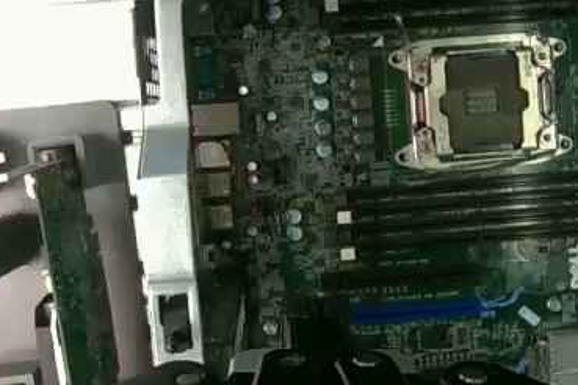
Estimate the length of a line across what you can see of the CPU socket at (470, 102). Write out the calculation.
Real span ≈ 8.3 cm
Endpoints: (409, 107), (553, 97)
Apparent span = √((553 − 409)² + (107 − 97)²) = 144 px
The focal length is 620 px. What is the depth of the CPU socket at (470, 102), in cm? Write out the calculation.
Depth = focal length × real span ÷ apparent span = 620 × 8.3 ÷ 144 = 35.7 cm
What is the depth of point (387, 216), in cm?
35.5
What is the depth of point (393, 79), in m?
0.354
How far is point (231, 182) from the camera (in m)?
0.347
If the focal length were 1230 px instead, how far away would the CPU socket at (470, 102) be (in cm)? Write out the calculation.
Depth = focal length × real span ÷ apparent span = 1230 × 8.3 ÷ 144 = 70.9 cm
